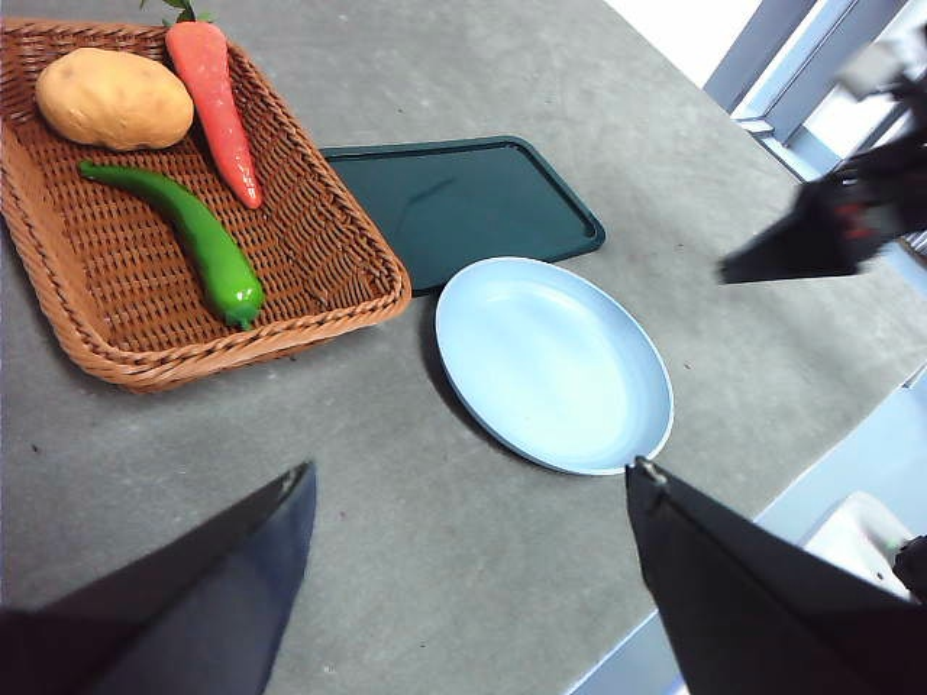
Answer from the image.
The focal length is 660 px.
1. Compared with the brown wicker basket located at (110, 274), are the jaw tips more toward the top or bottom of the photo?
Bottom.
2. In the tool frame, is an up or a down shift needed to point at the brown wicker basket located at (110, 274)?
Down.
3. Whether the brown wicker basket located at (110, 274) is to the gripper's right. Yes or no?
No.
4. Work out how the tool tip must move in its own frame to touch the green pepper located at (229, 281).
14.4 cm left / 2.7 cm down / 26.3 cm forward.
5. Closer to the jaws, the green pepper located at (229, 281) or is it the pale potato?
The green pepper.
